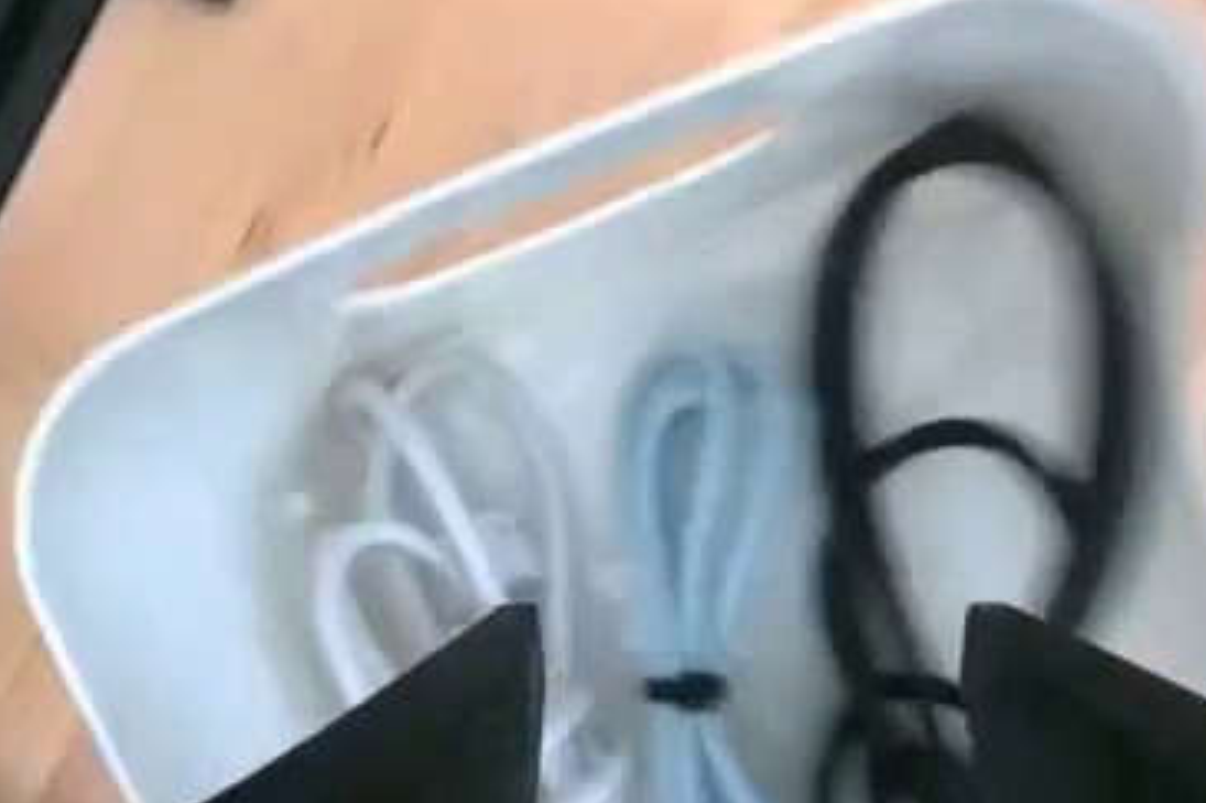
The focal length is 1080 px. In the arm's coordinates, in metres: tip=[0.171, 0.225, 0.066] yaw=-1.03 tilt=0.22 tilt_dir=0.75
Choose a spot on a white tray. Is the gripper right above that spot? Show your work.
White tray: at (216, 421)
Where the gripper would land: (746, 507)
Error right in the image: about -0.091 m
Error up in the image: about 0.015 m
Image right, in the arm's axes = (cos(yaw), sin(yaw)) = (cos(-1.03), sin(-1.03)) = (0.515, -0.857)
Image up, in the arm's axes = (-sin(yaw), cos(yaw)) = (0.857, 0.515)
Move = error right * image right + error up * image up = -0.091 * (0.515, -0.857) + 0.015 * (0.857, 0.515) = (-0.034, 0.086) m
Target = tip + move = (0.171, 0.225) + (-0.034, 0.086) = (0.137, 0.311) m
Distance to move = sqrt((-0.034)^2 + 0.086^2) = 0.092 m
Lined up (within 0.02 m)? 0.092 >= 0.02, so no
